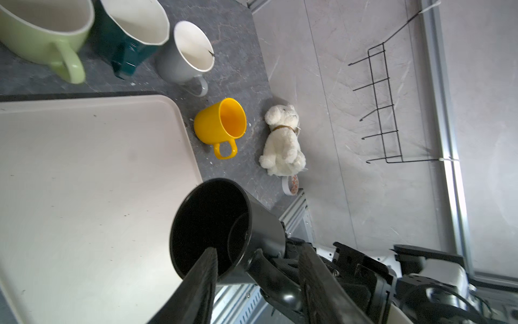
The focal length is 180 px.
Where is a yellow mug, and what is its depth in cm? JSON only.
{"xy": [213, 125], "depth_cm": 36.7}
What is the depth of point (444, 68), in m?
0.468
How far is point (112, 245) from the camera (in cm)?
27.5
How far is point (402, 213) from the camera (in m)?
0.621
